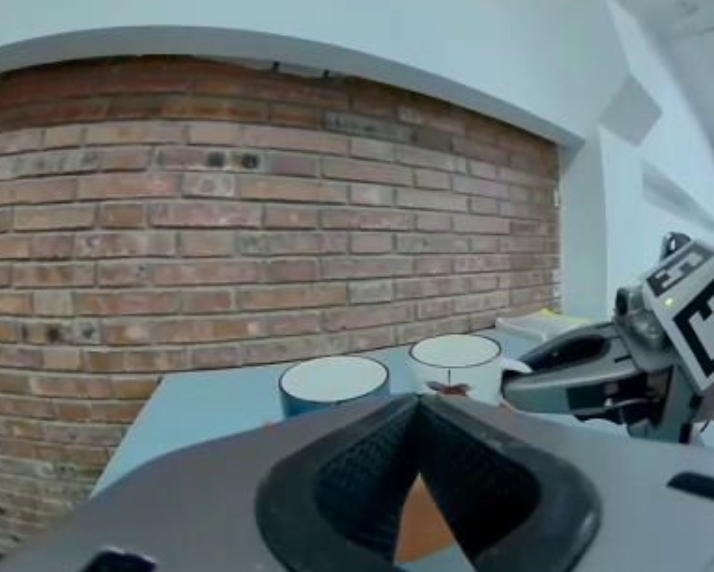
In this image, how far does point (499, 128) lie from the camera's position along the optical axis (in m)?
0.753

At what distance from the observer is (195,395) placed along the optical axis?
1.573 feet

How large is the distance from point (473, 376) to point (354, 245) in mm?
505

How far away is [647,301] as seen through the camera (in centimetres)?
13.8

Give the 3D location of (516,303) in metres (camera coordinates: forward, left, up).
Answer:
(0.837, -0.523, -0.066)

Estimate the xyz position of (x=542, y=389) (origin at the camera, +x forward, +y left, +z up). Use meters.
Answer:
(0.171, -0.130, -0.078)

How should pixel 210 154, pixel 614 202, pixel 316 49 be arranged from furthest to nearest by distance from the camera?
pixel 614 202
pixel 210 154
pixel 316 49

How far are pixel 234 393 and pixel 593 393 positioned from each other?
53.0 centimetres

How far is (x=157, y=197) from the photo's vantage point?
0.518m

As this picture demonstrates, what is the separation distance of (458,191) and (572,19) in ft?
3.098

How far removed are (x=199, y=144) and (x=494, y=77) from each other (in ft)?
2.420

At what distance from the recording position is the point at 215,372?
0.575m

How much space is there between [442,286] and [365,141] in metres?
0.429

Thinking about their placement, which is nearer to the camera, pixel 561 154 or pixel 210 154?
pixel 210 154

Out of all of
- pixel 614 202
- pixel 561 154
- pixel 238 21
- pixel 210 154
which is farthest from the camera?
pixel 561 154

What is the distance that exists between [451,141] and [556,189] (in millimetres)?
515

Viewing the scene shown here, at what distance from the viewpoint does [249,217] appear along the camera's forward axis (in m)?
0.580

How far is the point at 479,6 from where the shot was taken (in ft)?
1.741

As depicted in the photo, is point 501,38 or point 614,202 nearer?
point 501,38

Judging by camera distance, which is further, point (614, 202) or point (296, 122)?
point (614, 202)

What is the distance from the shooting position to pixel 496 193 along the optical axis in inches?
30.33

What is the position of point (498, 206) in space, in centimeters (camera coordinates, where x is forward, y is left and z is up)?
(77.8, -43.3, 24.6)

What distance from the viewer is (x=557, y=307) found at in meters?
0.915
